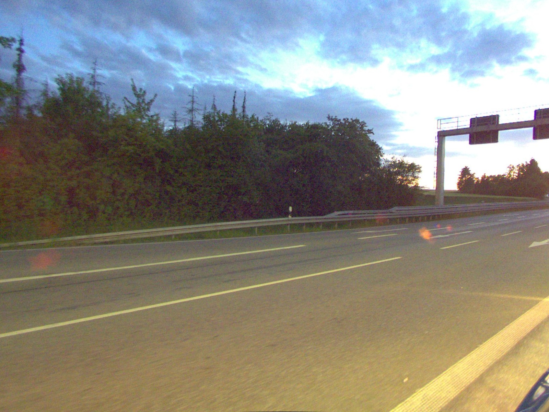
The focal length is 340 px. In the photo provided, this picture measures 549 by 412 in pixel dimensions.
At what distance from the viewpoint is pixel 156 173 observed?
18.9 metres

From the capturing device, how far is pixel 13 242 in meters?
13.3

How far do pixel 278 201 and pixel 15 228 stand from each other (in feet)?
43.1

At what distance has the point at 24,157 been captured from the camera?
1522 cm

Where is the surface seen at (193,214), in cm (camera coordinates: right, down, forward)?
(-442, 43, 1871)

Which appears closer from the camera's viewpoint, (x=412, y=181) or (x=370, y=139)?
(x=370, y=139)

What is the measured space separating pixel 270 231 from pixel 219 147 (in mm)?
5350

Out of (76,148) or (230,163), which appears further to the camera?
(230,163)

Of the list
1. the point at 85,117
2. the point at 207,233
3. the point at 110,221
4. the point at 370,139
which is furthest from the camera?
the point at 370,139

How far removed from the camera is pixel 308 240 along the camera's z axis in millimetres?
12837

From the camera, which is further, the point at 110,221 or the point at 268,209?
the point at 268,209

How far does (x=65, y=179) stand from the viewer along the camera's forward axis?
15.7 metres

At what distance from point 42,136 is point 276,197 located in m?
12.6

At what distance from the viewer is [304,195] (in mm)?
22856

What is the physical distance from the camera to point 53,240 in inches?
474

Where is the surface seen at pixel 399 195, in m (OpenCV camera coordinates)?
(11.25, -0.88, 30.27)

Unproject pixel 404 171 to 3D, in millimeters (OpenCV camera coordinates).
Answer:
(11831, -3055, 30654)

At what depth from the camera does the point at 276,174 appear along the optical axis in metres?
21.7

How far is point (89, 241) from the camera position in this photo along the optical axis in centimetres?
1222

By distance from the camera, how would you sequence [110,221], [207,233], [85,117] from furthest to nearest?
1. [85,117]
2. [110,221]
3. [207,233]

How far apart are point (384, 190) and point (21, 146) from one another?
24576mm

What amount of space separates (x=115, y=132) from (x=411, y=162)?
24853 millimetres

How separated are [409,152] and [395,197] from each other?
4.16m
